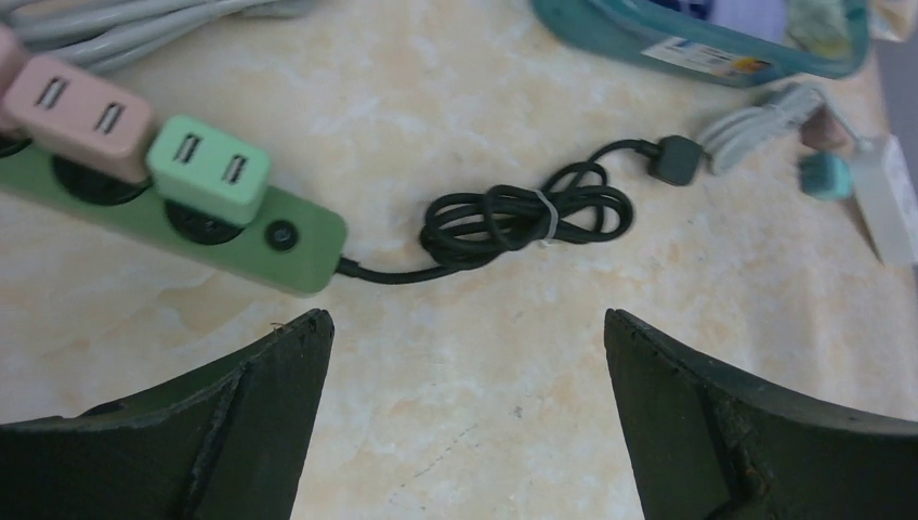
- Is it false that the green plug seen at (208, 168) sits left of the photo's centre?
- No.
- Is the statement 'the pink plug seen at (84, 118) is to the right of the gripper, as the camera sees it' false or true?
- False.
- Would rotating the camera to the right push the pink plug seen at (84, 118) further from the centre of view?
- Yes.
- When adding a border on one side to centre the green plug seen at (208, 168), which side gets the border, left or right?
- Left.
